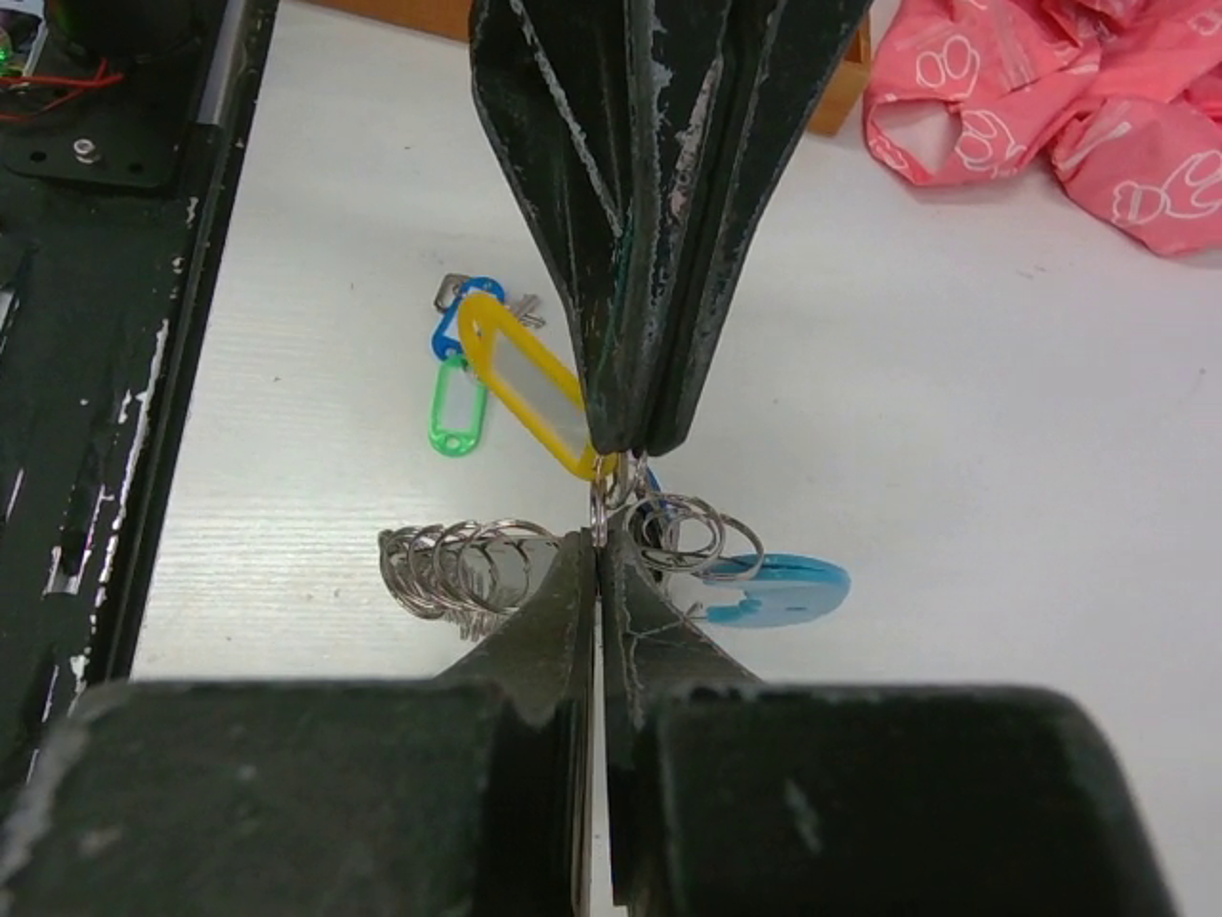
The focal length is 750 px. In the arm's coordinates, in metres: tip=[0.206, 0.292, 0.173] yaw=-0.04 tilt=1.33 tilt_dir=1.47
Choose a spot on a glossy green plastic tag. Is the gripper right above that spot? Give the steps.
Glossy green plastic tag: pixel (461, 396)
Where the gripper would land: (511, 672)
Offset right in the picture ≈ -0.029 m
Offset up in the picture ≈ 0.120 m
Picture right, in the arm's axes = (cos(yaw), sin(yaw)) = (cos(-0.04), sin(-0.04)) = (0.999, -0.040)
Picture up, in the arm's axes = (-sin(yaw), cos(yaw)) = (0.040, 0.999)
Move = offset right · picture right + offset up · picture up = -0.029 · (0.999, -0.040) + 0.120 · (0.040, 0.999) = (-0.024, 0.121) m
Target = tip + move = (0.206, 0.292) + (-0.024, 0.121) = (0.182, 0.413) m
Length of the move = √((-0.024)² + 0.121²) = 0.123 m
Lined up (within 0.02 m)? 0.123 ≥ 0.02, so no
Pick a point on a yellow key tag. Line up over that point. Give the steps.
Yellow key tag: pixel (531, 381)
Where the gripper would land: (511, 672)
Offset right in the picture ≈ 0.003 m
Offset up in the picture ≈ 0.132 m
Picture right, in the arm's axes = (cos(yaw), sin(yaw)) = (cos(-0.04), sin(-0.04)) = (0.999, -0.040)
Picture up, in the arm's axes = (-sin(yaw), cos(yaw)) = (0.040, 0.999)
Move = offset right · picture right + offset up · picture up = 0.003 · (0.999, -0.040) + 0.132 · (0.040, 0.999) = (0.008, 0.132) m
Target = tip + move = (0.206, 0.292) + (0.008, 0.132) = (0.214, 0.424) m
Length of the move = √(0.008² + 0.132²) = 0.132 m
Already lined up (within 0.02 m)? 0.132 ≥ 0.02, so no
